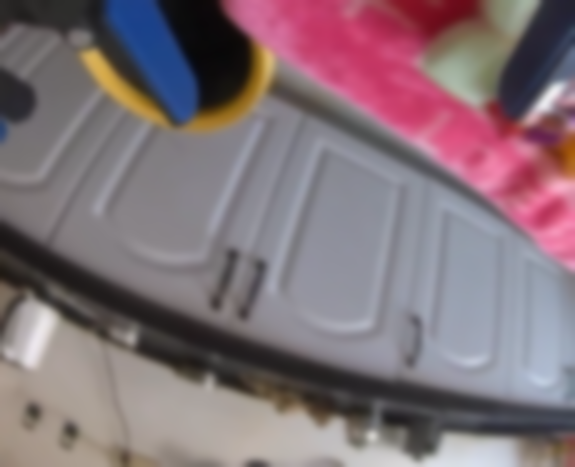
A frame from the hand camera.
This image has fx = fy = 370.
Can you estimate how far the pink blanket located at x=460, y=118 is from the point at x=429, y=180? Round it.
80cm.
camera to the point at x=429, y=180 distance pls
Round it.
102cm.
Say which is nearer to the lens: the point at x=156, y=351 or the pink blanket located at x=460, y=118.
The pink blanket located at x=460, y=118.
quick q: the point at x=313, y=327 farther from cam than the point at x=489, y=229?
Nope.
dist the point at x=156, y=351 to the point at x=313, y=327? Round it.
62cm.
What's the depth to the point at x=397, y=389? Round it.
74cm.
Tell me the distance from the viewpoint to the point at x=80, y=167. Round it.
69cm.
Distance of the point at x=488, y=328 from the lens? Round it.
90cm.
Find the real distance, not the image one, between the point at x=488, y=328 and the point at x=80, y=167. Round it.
109cm.
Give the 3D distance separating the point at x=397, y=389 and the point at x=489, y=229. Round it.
62cm.
